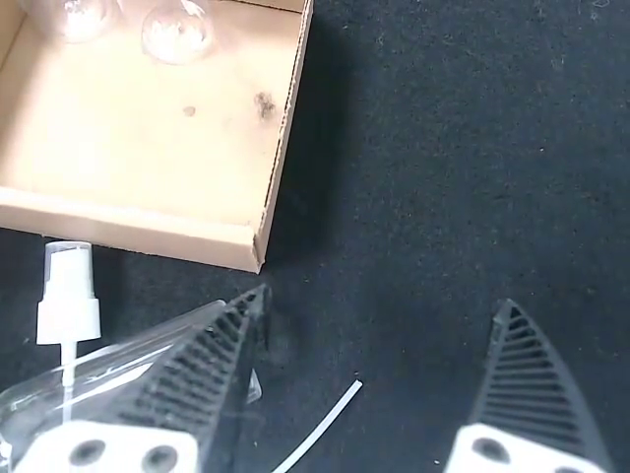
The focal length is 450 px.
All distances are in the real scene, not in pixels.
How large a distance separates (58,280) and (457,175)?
185 millimetres

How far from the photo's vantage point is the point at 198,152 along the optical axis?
0.218 m

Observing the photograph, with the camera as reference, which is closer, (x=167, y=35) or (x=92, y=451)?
(x=92, y=451)

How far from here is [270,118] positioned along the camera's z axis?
22.3 centimetres

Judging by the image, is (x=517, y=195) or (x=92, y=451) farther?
(x=517, y=195)

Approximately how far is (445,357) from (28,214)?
18.2 centimetres

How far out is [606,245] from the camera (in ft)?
0.684

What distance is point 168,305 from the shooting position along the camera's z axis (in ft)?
0.664

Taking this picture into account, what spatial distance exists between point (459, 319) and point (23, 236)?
0.667 ft

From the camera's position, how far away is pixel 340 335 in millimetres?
199

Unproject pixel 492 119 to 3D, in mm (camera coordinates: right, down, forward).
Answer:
(91, -56, 223)

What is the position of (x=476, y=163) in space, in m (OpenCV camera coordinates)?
(0.082, -0.034, 0.218)

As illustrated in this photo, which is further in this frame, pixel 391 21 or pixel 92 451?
pixel 391 21

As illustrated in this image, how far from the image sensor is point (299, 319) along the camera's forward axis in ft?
0.661

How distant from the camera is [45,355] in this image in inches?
7.70

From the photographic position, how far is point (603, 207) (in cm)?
21.3

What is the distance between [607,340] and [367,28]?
18.9 centimetres

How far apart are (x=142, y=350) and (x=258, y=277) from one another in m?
0.058

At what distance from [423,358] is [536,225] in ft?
0.272

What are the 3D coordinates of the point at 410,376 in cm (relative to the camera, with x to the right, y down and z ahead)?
(4.5, 6.3, 19.5)

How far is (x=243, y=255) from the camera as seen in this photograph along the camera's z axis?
0.588 ft
